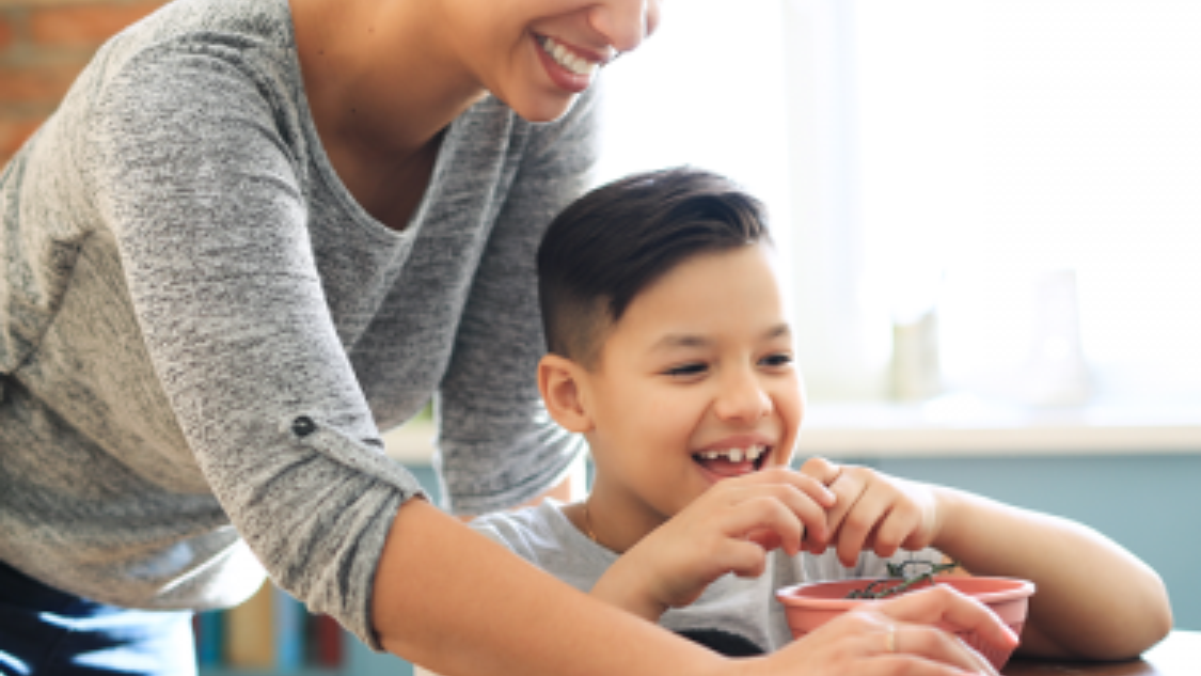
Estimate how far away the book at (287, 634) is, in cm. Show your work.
Opposite edges: (285, 591), (285, 671)
Real size ≈ 13.6 cm
Apparent size = 671 − 591 = 80 px
Focal length ≈ 1660 px
Depth = focal length × real size / apparent size = 1660 × 13.6 / 80 = 282.2 cm
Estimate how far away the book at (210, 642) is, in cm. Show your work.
Opposite edges: (210, 610), (210, 667)
Real size ≈ 9.9 cm
Apparent size = 667 − 610 = 57 px
Depth = focal length × real size / apparent size = 1660 × 9.9 / 57 = 288.3 cm
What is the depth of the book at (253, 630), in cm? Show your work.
Opposite edges: (267, 580), (267, 669)
Real size ≈ 15.2 cm
Apparent size = 669 − 580 = 89 px
Depth = focal length × real size / apparent size = 1660 × 15.2 / 89 = 283.5 cm
